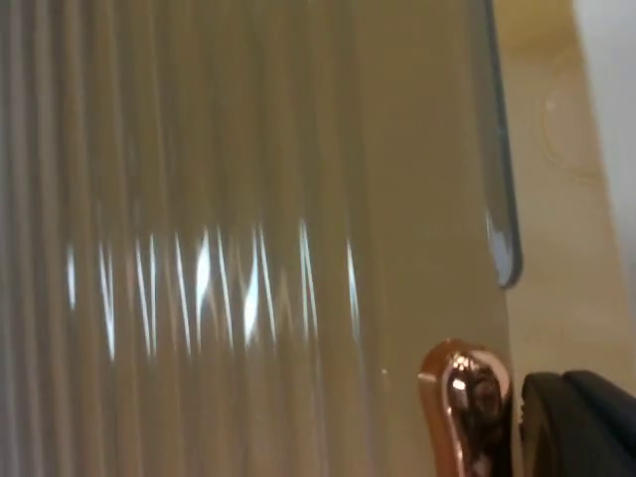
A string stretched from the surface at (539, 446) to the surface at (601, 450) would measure 2.4 centimetres.
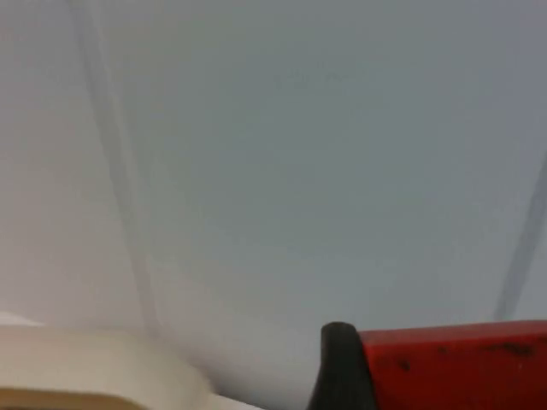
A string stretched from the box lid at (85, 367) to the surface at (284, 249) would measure 23.2 centimetres.
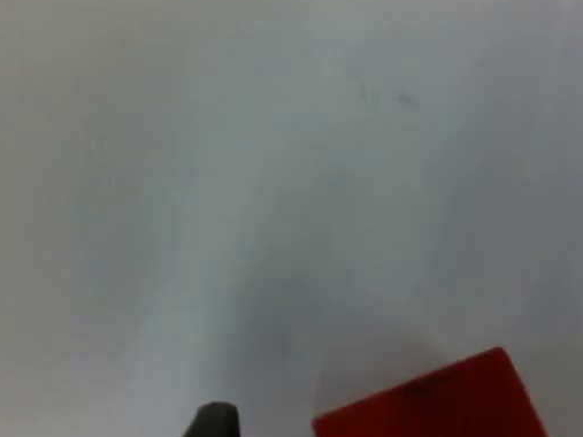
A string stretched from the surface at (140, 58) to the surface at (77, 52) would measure 2.4 centimetres.
